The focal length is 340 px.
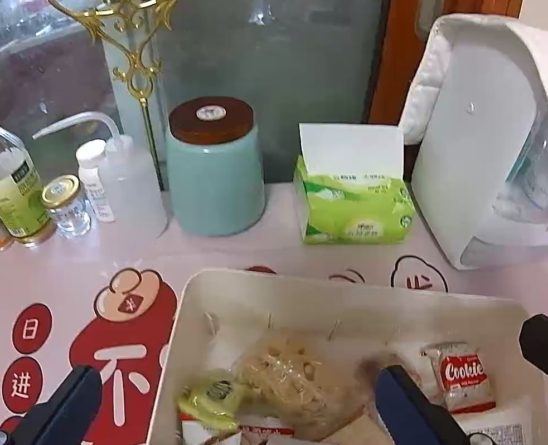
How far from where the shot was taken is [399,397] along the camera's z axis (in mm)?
88

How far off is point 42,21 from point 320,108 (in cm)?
35.4

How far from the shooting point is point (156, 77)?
0.356 m

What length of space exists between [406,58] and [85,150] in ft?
1.280

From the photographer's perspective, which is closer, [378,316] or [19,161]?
[378,316]

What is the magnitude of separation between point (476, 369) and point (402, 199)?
0.194 m

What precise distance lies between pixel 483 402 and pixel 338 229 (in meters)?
0.230

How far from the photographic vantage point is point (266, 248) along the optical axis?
37.9 cm

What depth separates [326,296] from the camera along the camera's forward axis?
25.9 centimetres

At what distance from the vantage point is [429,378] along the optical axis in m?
0.275

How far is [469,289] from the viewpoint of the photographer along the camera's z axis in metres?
0.358

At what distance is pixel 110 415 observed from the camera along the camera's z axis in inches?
9.34

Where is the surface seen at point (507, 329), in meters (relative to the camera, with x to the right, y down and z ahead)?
(0.224, 0.089, 0.259)

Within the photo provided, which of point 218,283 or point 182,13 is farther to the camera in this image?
point 182,13

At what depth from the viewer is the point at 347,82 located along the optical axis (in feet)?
1.334

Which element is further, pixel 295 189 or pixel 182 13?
pixel 295 189

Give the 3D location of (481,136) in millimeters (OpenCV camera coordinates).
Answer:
(203, -90, 283)

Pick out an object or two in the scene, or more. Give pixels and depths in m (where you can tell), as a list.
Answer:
- clear noodle bag (293,386)
- white rectangular tray (176,342): 0.214 m
- red-and-white cookie pack (460,378): 0.258 m
